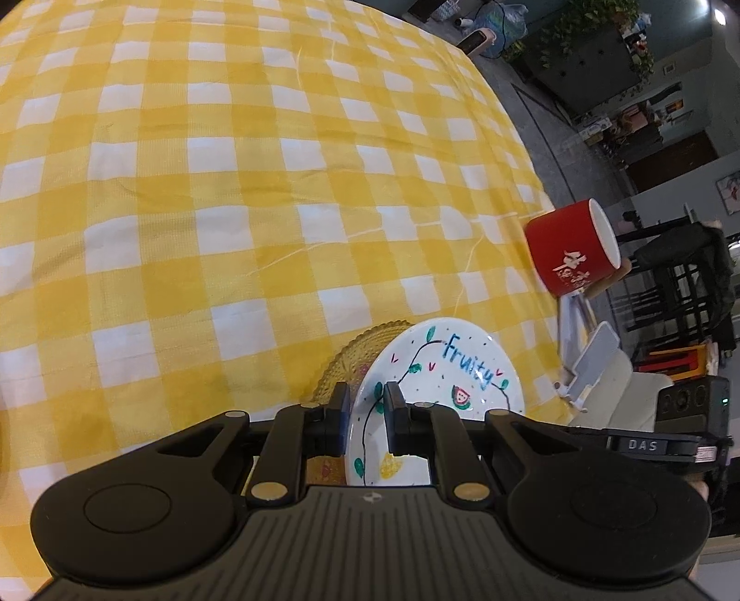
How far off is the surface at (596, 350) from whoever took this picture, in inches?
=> 12.5 in
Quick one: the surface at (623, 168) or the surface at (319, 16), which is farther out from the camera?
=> The surface at (623, 168)
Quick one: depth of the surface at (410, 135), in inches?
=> 11.3 in
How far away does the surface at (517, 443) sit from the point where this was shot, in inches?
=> 2.9 in
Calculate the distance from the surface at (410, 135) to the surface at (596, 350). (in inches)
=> 11.5 in
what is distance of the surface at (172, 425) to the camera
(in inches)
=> 5.3 in
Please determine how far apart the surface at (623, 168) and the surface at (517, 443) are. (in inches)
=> 188.8 in
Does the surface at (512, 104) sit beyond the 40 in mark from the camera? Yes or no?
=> Yes
